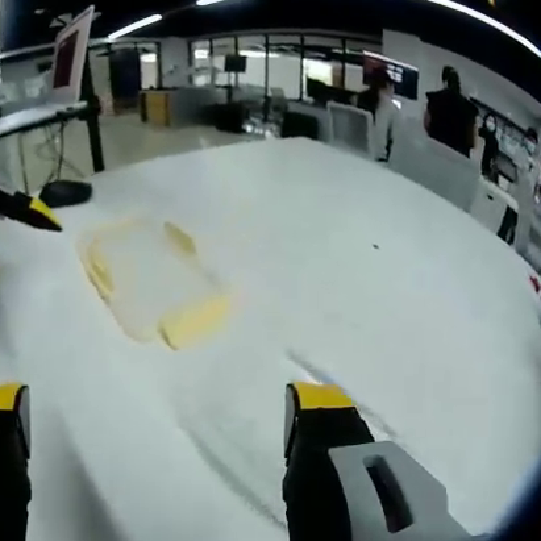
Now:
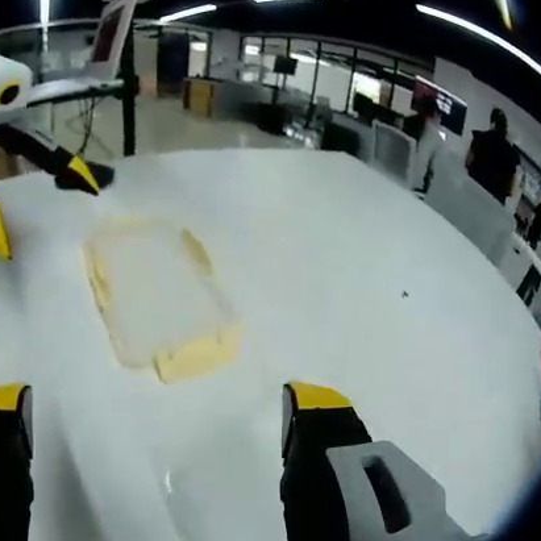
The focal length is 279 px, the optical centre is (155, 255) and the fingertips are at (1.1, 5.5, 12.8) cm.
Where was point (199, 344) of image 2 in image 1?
[195, 313]
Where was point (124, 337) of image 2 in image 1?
[129, 317]
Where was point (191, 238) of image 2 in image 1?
[174, 230]
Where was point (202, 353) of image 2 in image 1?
[200, 320]
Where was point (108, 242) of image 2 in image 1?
[99, 245]
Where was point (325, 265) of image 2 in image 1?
[299, 235]
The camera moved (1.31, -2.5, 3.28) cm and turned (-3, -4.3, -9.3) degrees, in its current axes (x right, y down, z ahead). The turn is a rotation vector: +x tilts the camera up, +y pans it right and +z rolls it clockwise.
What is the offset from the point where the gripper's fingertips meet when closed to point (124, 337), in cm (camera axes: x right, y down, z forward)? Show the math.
Match in image 1: (129, 317)
Lens distortion: small
Corrected for the turn = (129, 317) rotated by (3, 4.3, 9.3) degrees = (142, 298)
Shift in y = 298 - 337 = -39 px
Pixels from centre = 298 - 255 = 43 px
Depth = (focal length · move down - pixels from centre · move ahead) / shift = (279 · (-2.5) - 43 · 3.28) / (-39) = (-697.5 - 141.04) / (-39) = -838.54 / (-39) = 21.5 cm
Right of the camera ≈ -2.5 cm
Down from the camera ≈ 6.6 cm
Offset = (right, down, depth) - fingertips = (-2.5, 6.6, 21.5) - (1.1, 5.5, 12.8) = (-3.6, 1.1, 8.7) cm
Is that point where the fingertips would close? no
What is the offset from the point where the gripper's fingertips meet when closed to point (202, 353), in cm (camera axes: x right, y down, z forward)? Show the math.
Match in image 1: (200, 320)
Lens distortion: too large to triangulate
Depth by eye ≈ 20.3 cm
Right of the camera ≈ 3.6 cm
Down from the camera ≈ 7.5 cm
Offset = (right, down, depth) - fingertips = (3.6, 7.5, 20.3) - (1.1, 5.5, 12.8) = (2.5, 2.0, 7.5) cm
Is that point where the fingertips would close? no
